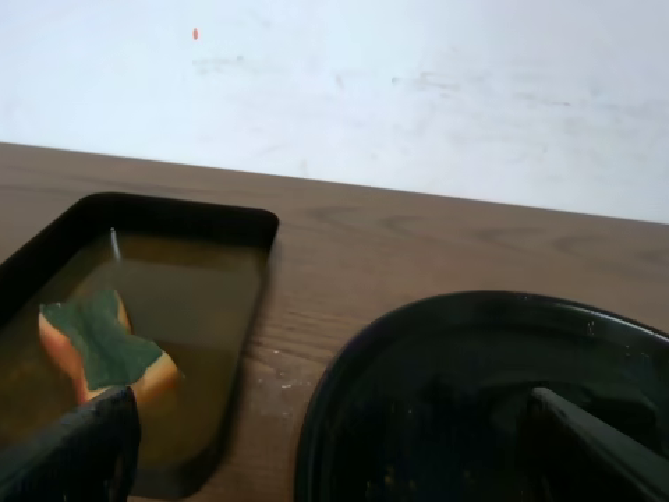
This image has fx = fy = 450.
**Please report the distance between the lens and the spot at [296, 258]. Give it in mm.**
~444 millimeters

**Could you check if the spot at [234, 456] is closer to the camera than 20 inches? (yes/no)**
Yes

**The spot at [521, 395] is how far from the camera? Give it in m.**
~0.321 meters

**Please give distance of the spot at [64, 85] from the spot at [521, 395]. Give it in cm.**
~61.0 centimeters

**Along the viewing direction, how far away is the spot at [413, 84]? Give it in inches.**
~21.2 inches

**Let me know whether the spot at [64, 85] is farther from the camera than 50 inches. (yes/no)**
No

